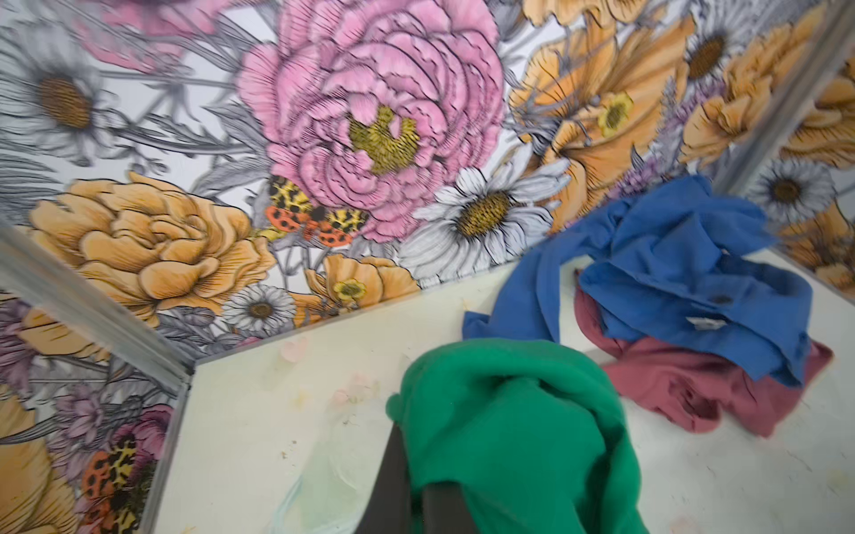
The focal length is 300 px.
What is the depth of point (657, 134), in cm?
53.3
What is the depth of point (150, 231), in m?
0.419
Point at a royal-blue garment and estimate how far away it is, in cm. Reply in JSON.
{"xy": [702, 299], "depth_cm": 41.0}
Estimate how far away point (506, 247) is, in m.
0.621
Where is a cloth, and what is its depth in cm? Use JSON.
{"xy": [684, 384], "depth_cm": 39.4}
